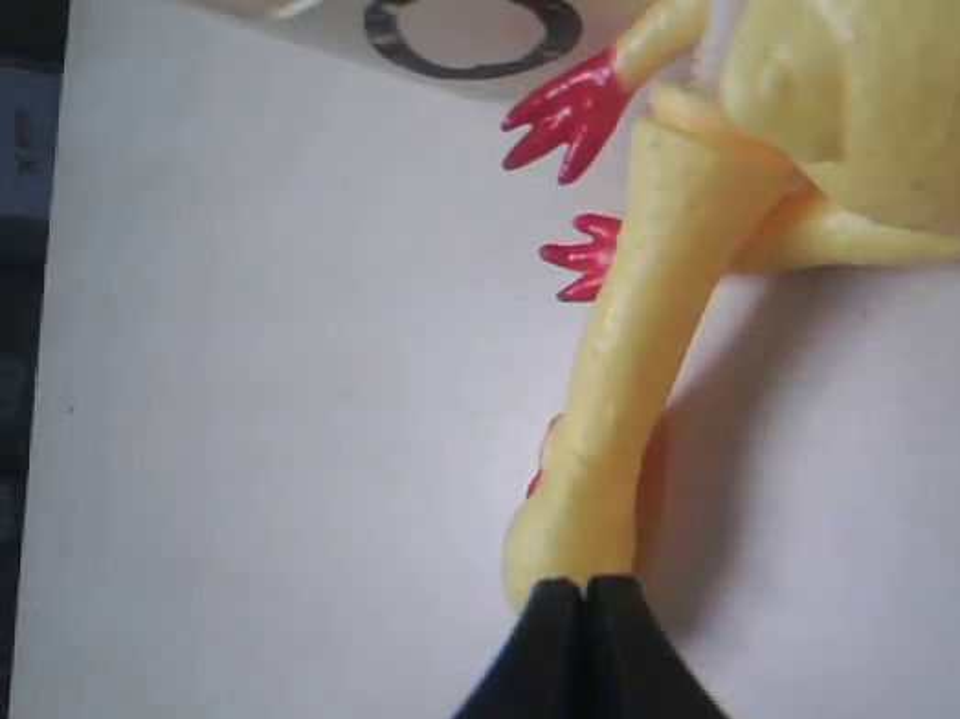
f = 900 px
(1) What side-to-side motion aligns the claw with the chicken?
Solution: right 5.0 centimetres
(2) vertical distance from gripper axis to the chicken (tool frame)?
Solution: up 6.1 centimetres
